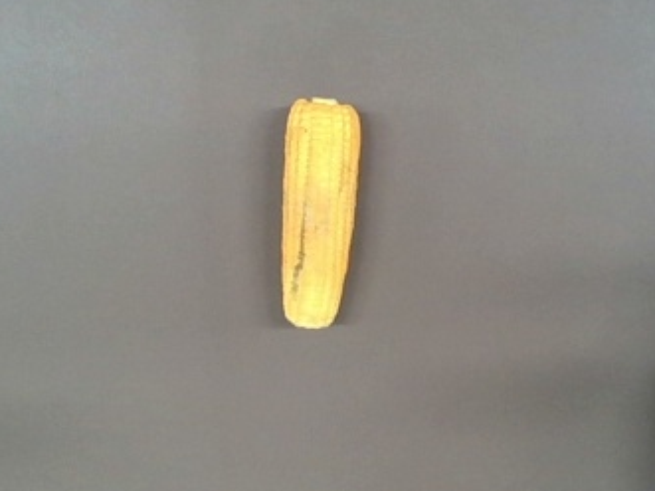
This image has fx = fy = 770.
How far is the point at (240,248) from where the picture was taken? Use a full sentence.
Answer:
The point at (240,248) has a depth from the camera of 55.3 centimeters.
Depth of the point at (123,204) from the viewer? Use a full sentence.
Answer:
The range from the camera to the point at (123,204) is 54.8 centimeters.
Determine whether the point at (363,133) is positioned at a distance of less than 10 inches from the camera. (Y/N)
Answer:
N.
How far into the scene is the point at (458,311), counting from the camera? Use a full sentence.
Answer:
Seen from the camera, the point at (458,311) lies at a depth of 56.0 centimeters.
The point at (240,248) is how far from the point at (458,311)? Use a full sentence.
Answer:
The estimated distance from the point at (240,248) to the point at (458,311) is 16.5 centimeters.
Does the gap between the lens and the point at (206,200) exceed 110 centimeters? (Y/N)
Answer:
N.
